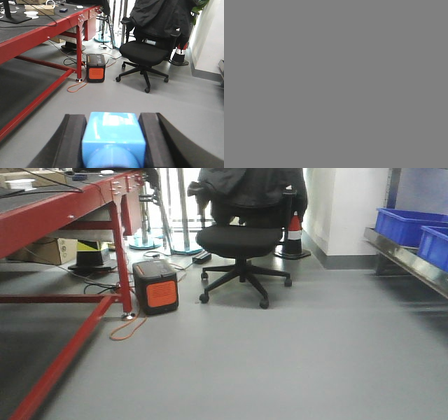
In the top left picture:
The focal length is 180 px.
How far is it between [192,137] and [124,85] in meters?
0.892

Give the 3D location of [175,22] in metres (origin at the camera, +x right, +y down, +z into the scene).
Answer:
(0.681, -0.663, 1.981)

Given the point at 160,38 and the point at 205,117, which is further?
the point at 160,38

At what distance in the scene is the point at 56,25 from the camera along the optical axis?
1.418 meters

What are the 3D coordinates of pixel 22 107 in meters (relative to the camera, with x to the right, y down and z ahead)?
(-0.820, 0.214, 1.716)

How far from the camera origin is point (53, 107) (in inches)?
69.08

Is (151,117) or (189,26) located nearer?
(151,117)

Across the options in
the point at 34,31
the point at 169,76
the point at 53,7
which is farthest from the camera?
the point at 169,76

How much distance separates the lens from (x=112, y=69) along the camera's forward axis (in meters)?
2.431

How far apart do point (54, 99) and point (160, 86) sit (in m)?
1.208

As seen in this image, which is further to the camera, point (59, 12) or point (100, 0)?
point (100, 0)

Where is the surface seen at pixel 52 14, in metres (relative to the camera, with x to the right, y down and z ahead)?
(-0.515, -0.600, 1.584)

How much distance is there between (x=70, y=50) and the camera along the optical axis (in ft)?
9.132

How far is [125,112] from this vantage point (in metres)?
1.771

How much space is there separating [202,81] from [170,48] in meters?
0.701

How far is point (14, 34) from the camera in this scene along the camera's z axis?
1144 millimetres

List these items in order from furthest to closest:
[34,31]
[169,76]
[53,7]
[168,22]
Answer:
[169,76], [168,22], [53,7], [34,31]

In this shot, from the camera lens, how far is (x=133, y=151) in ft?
0.279

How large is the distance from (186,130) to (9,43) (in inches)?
59.38

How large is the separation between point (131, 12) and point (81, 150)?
2.227m

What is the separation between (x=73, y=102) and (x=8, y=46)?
896 millimetres

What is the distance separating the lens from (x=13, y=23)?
1308 millimetres

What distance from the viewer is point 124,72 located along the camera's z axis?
2192 millimetres
